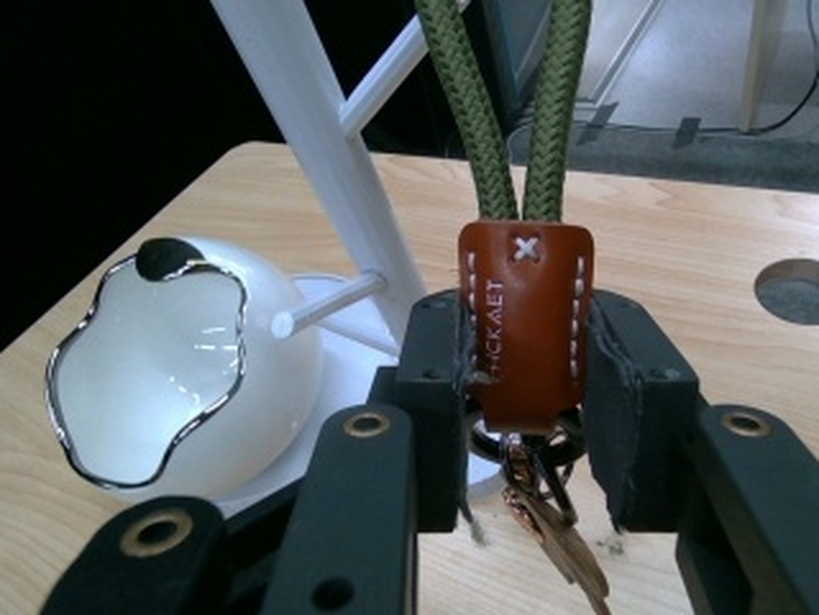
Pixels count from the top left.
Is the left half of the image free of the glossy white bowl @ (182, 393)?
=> No.
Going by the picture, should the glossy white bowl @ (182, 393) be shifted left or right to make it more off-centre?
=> Left.
